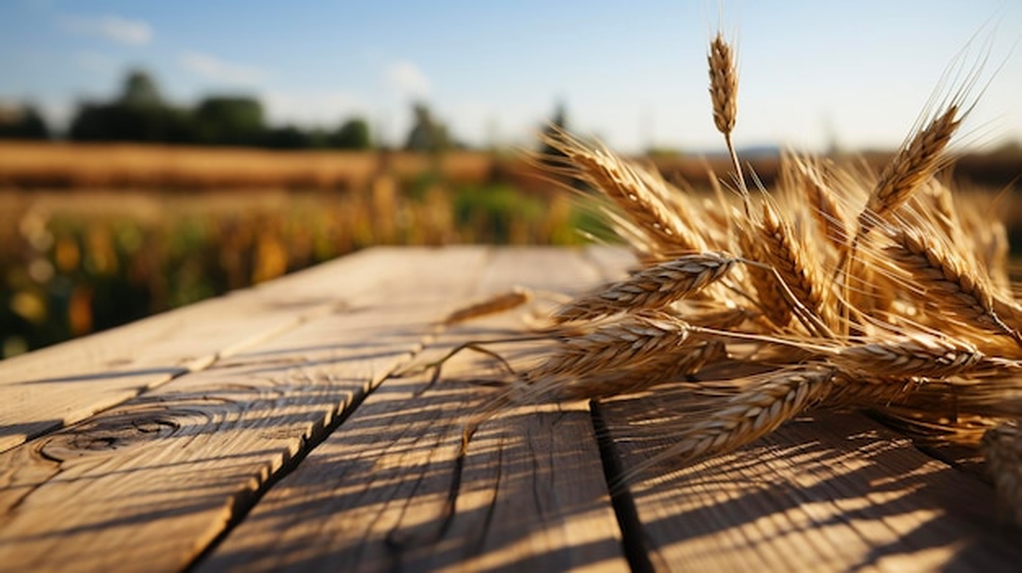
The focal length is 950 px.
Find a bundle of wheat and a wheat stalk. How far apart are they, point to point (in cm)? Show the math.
Bundle of wheat: pixel (795, 299), depth ≈ 42.6 cm
Wheat stalk: pixel (652, 288), depth ≈ 39.8 cm
Difference in the image plane ≈ 6.9 cm
Depth difference = 42.6 - 39.8 = 2.8 cm
Distance = √(difference in the image plane² + depth difference²) = √(6.9² + 2.8²) = 7.4 cm
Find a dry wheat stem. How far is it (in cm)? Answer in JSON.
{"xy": [748, 413], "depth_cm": 36.4}
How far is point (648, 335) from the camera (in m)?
0.397
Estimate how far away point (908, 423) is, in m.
0.442
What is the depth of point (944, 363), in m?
0.374
